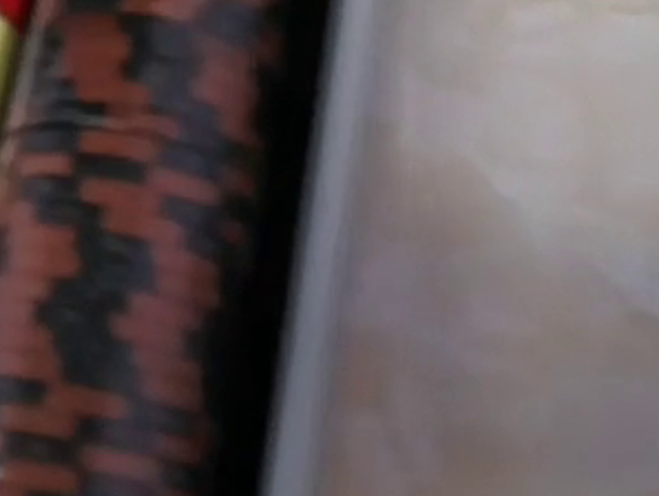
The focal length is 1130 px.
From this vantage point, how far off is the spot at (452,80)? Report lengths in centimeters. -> 19.6cm
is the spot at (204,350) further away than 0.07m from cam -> Yes
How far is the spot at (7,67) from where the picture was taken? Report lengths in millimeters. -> 175mm
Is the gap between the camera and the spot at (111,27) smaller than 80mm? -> No
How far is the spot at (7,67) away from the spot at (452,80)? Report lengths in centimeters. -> 7.5cm
